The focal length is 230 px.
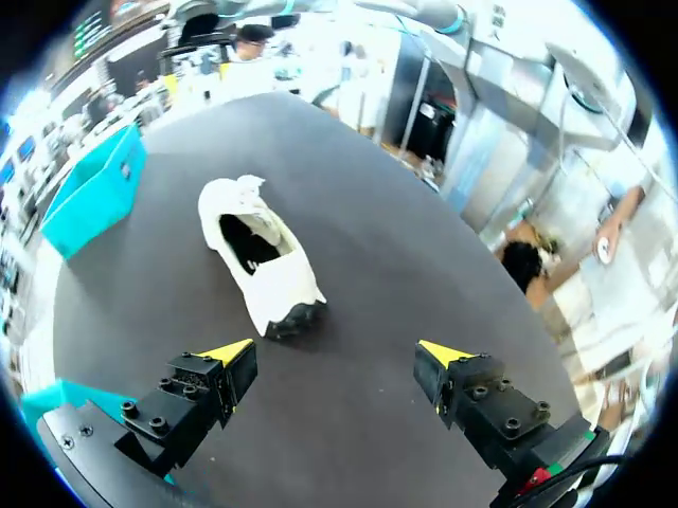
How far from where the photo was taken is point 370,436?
0.638 ft

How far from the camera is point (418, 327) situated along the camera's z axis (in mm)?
277

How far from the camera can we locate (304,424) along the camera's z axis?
0.650ft

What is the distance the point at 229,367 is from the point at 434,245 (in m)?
0.363

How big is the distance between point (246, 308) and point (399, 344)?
0.666 ft

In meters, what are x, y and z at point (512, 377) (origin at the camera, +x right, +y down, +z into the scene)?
(0.273, 0.184, 0.231)

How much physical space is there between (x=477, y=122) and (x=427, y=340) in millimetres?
664

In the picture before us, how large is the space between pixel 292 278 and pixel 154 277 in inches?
10.62

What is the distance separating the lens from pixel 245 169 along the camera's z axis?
437 millimetres

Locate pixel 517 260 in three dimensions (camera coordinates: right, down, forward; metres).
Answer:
(1.295, 0.010, 1.225)

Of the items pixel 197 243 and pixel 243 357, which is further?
pixel 197 243

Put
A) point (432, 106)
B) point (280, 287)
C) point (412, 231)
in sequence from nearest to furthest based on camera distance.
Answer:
1. point (280, 287)
2. point (412, 231)
3. point (432, 106)

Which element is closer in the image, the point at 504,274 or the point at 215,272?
the point at 215,272

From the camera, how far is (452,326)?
0.280m

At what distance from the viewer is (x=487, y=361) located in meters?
0.063

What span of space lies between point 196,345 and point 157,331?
0.075 m

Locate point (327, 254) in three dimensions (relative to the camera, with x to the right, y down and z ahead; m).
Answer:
(-0.013, -0.007, 0.330)

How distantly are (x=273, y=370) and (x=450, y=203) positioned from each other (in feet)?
2.484

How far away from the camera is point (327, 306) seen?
0.934 ft

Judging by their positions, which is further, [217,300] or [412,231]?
[412,231]

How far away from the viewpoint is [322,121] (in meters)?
0.606

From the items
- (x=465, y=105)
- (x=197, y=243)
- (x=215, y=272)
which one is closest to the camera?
(x=215, y=272)

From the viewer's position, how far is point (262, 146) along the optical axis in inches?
19.57
